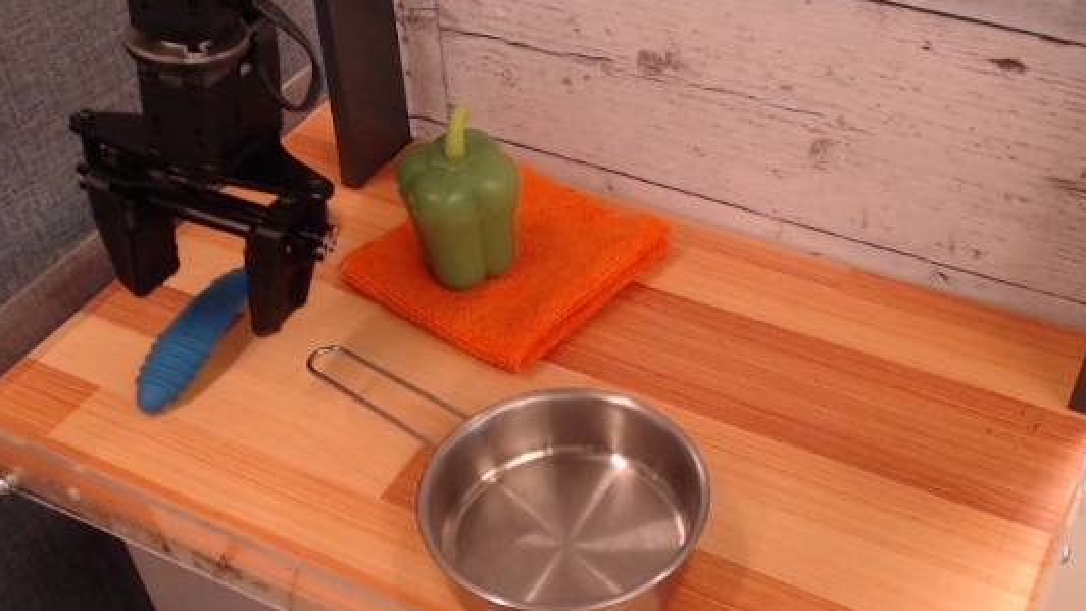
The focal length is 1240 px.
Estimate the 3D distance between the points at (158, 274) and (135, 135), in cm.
6.3
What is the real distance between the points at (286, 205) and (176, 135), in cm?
4.3
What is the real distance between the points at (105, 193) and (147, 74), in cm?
5.6
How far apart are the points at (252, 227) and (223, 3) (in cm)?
7.7
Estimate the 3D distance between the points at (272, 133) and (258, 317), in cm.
6.8
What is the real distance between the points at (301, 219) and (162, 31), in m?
0.08
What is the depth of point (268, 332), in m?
0.47
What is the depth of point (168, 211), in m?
0.46
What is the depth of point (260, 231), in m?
0.44
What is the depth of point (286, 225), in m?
0.44
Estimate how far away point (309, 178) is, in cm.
43.8
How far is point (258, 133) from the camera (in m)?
0.45
